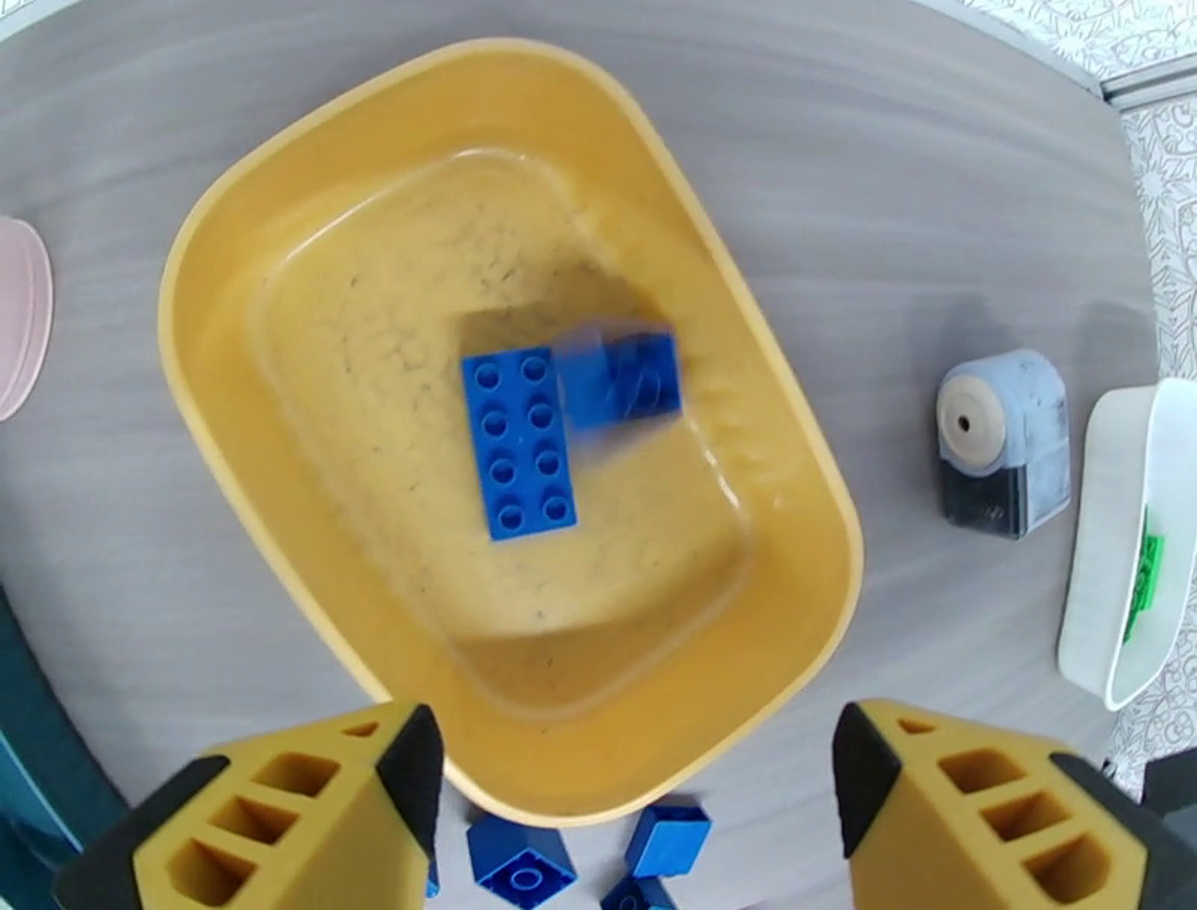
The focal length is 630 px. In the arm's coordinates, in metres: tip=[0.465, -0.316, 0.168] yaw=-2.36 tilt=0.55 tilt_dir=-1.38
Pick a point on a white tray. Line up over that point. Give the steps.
White tray: pixel (1093, 629)
Where the gripper would land: (493, 557)
Gap right in the image ≈ 0.375 m
Gap up in the image ≈ -0.085 m
Image right, in the arm's axes = (cos(yaw), sin(yaw)) = (cos(-2.36), sin(-2.36)) = (-0.710, -0.704)
Image up, in the arm's axes = (-sin(yaw), cos(yaw)) = (0.704, -0.710)
Move = gap right · image right + gap up · image up = 0.375 · (-0.710, -0.704) + (-0.085) · (0.704, -0.710) = (-0.326, -0.204) m
New position = tip + move = (0.465, -0.316) + (-0.326, -0.204) = (0.139, -0.520) m
Distance to move = √((-0.326)² + (-0.204)²) = 0.385 m
Lined up already (within 0.02 m)? 0.385 ≥ 0.02, so no
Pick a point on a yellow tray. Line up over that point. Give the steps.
Yellow tray: pixel (195, 300)
Where the gripper would land: (493, 557)
Gap right in the image ≈ -0.104 m
Gap up in the image ≈ 0.089 m
Image right, in the arm's axes = (cos(yaw), sin(yaw)) = (cos(-2.36), sin(-2.36)) = (-0.710, -0.704)
Image up, in the arm's axes = (-sin(yaw), cos(yaw)) = (0.704, -0.710)
Move = gap right · image right + gap up · image up = -0.104 · (-0.710, -0.704) + 0.089 · (0.704, -0.710) = (0.136, 0.010) m
New position = tip + move = (0.465, -0.316) + (0.136, 0.010) = (0.601, -0.306) m
Distance to move = √(0.136² + 0.010²) = 0.136 m
Lined up already (within 0.02 m)? 0.136 ≥ 0.02, so no
